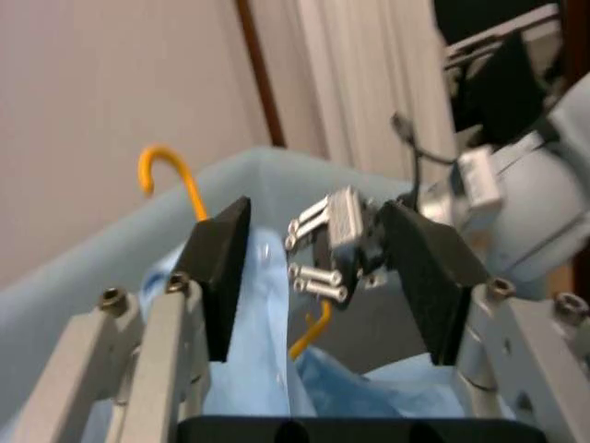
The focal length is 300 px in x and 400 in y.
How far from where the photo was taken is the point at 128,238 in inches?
22.86

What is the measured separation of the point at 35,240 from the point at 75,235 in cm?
6.6

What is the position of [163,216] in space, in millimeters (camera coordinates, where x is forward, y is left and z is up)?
(636, 275, 11)

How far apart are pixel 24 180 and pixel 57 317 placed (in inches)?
9.76

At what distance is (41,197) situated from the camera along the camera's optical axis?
1.966 ft

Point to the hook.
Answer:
(187, 177)

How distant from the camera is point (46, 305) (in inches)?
18.71

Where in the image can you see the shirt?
[259, 377]

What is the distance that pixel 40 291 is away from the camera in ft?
1.57

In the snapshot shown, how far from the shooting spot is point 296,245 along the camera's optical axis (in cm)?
32.2

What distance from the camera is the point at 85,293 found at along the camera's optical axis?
0.51 m

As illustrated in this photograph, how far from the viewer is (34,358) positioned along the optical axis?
458 mm

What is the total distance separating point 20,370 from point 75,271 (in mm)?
127

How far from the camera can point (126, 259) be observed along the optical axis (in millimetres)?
566

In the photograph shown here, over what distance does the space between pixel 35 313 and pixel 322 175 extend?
59.3cm

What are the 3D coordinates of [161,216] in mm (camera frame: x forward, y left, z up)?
(634, 278, 11)
